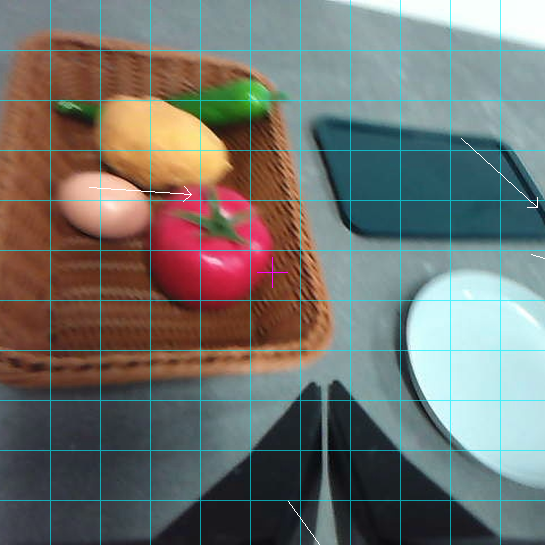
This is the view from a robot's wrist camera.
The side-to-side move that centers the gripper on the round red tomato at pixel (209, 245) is 7.1 centimeters left.
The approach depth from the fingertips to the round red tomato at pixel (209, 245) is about 19.1 centimeters.
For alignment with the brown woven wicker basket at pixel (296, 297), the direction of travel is left.
